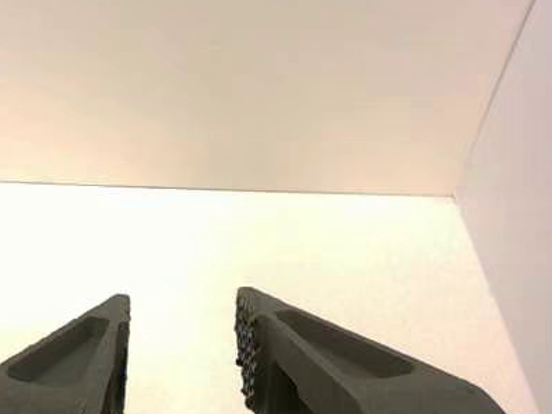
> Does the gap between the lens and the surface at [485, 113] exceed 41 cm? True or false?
True.
